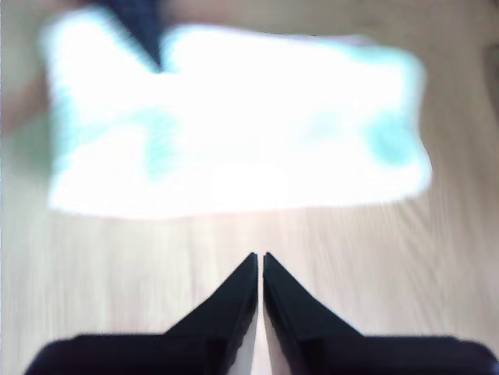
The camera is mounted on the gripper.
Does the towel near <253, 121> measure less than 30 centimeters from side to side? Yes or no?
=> yes
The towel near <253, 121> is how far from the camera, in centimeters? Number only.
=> 24.4
